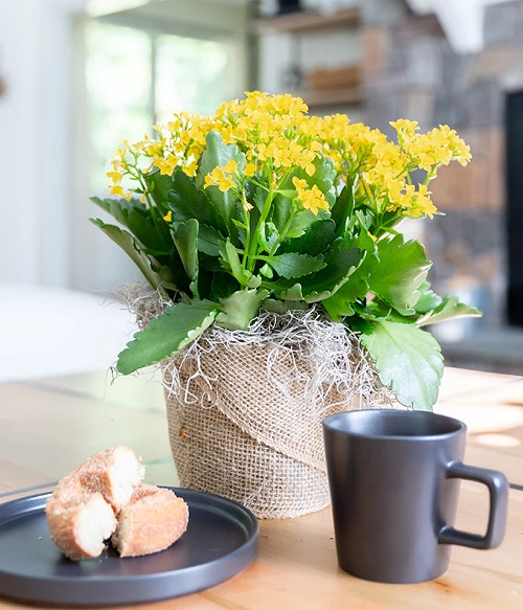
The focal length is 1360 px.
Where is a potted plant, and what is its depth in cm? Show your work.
Pixel: (278, 280)
Edges: (263, 513), (288, 95)
Size in pixels = √((288 - 263)² + (513 - 95)²) = 419 px
Actual size ≈ 29.5 cm
Depth = focal length · actual size / size in pixels = 1360 · 29.5 / 419 = 95.8 cm
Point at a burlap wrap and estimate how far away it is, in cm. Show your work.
Pixel: (262, 411)
Edges: (180, 482), (347, 338)
Size in pixels = √((347 - 180)² + (482 - 338)²) = 221 px
Actual size ≈ 15.8 cm
Depth = focal length · actual size / size in pixels = 1360 · 15.8 / 221 = 97.2 cm
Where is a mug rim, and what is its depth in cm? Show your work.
Pixel: (393, 414)
Edges: (322, 422), (465, 427)
Size in pixels = √((465 - 322)² + (427 - 422)²) = 143 px
Actual size ≈ 9.1 cm
Depth = focal length · actual size / size in pixels = 1360 · 9.1 / 143 = 86.5 cm
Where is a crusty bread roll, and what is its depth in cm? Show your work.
Pixel: (113, 509)
Edges: (46, 504), (187, 513)
Size in pixels = √((187 - 46)² + (513 - 504)²) = 141 px
Actual size ≈ 9.0 cm
Depth = focal length · actual size / size in pixels = 1360 · 9.0 / 141 = 86.8 cm
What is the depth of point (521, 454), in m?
1.202
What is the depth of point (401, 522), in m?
0.841
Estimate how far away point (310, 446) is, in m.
0.980
